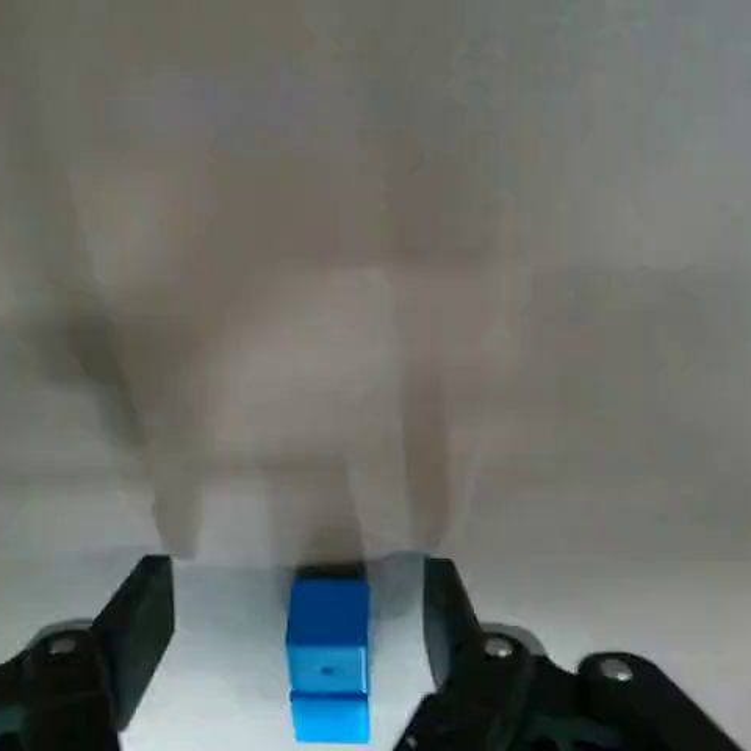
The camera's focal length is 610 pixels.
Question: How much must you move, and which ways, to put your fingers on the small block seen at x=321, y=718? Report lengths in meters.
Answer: right 0.006 m; down 0.028 m; back 0.015 m

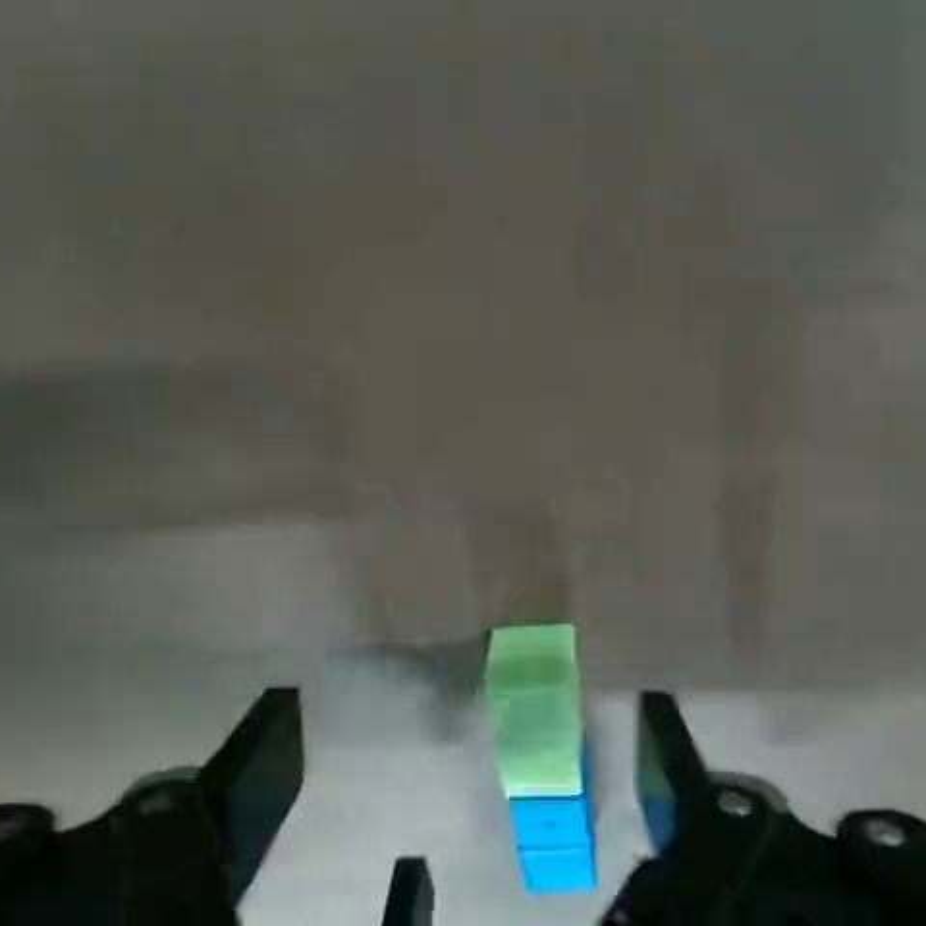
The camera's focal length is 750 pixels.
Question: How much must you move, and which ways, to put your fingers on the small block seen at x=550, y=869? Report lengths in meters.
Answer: right 0.017 m; down 0.050 m; forward 0.022 m

